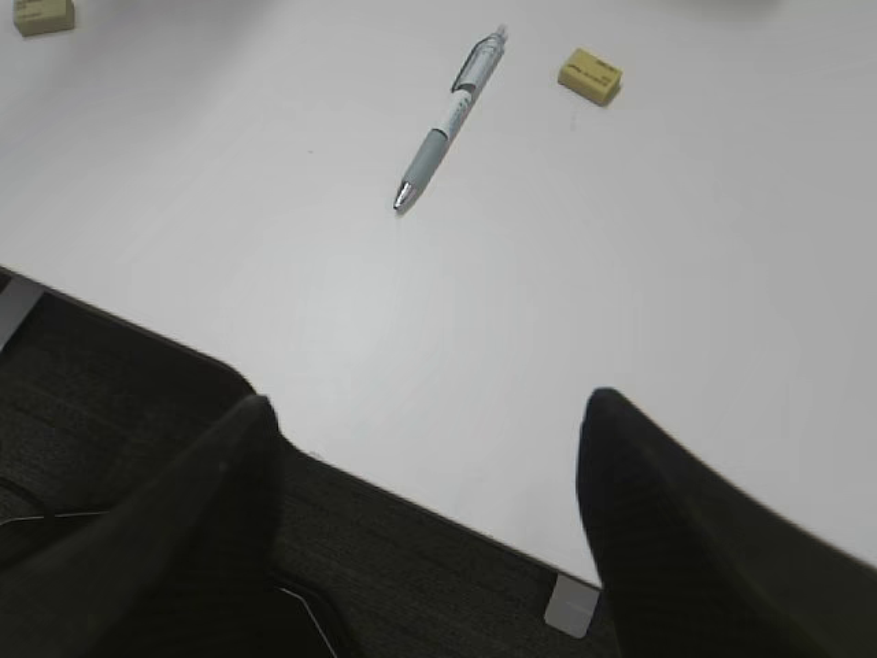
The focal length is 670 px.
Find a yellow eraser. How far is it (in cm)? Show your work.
Pixel: (585, 74)
Edge pixels: (565, 63), (616, 91)
Size in pixels = √((616 − 565)² + (91 − 63)²) = 58 px
Physical size ≈ 3.4 cm
Depth = focal length × physical size ÷ size in pixels = 670 × 3.4 ÷ 58 = 39.3 cm
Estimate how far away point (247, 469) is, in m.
0.099
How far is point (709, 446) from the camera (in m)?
0.316
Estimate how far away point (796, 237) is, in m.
0.365
